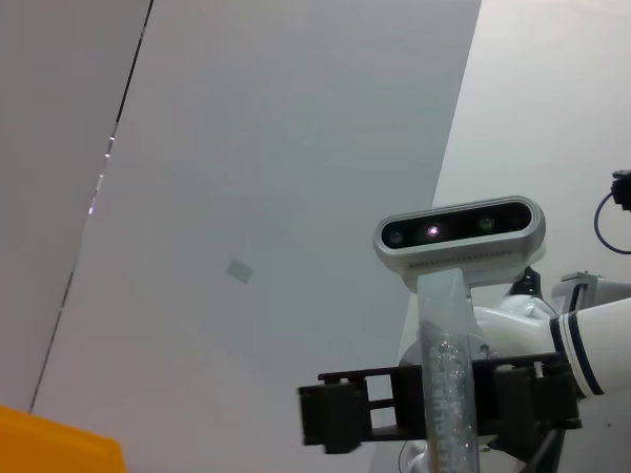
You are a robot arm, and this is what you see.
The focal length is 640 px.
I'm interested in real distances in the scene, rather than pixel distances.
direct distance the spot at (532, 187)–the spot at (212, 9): 191.0 centimeters
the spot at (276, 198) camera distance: 77.0 centimeters
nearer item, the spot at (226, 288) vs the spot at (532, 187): the spot at (226, 288)
